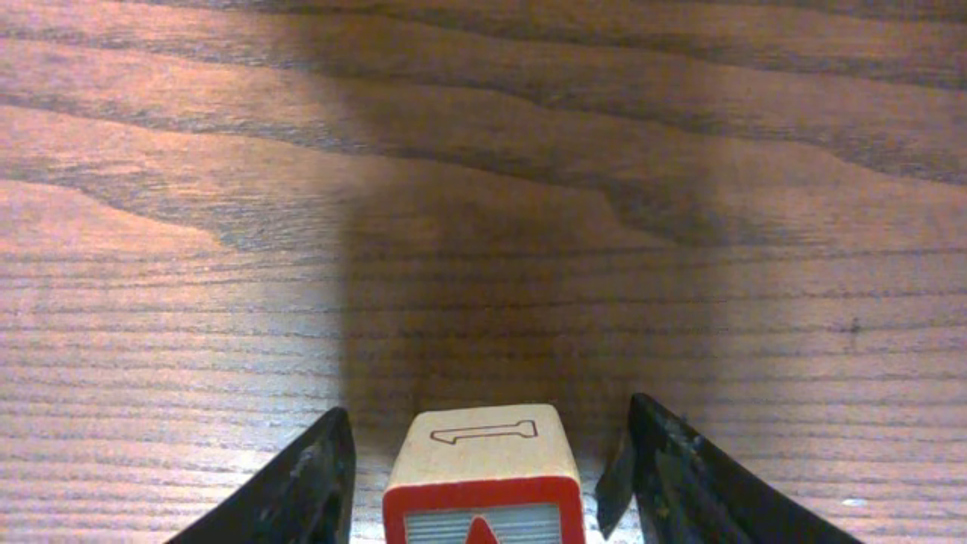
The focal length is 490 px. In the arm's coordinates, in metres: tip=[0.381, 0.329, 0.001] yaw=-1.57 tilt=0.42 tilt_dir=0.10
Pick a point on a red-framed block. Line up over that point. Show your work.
Red-framed block: at (484, 463)
Where the gripper would land: (477, 449)
Offset right in the image ≈ 0.002 m
Offset up in the image ≈ 0.005 m, after correcting for the viewing angle (in raw pixels, the point is below the landing spot)
Image right, in the arm's axes = (cos(yaw), sin(yaw)) = (cos(-1.57), sin(-1.57)) = (0.001, -1.000)
Image up, in the arm's axes = (-sin(yaw), cos(yaw)) = (1.000, 0.001)
Move = offset right × image right + offset up × image up = 0.002 × (0.001, -1.000) + 0.005 × (1.000, 0.001) = (0.005, -0.002) m
Target = tip + move = (0.381, 0.329) + (0.005, -0.002) = (0.386, 0.327) m
Distance to move = √(0.005² + (-0.002)²) = 0.005 m
Already lined up (within 0.02 m)? 0.005 < 0.02, so yes
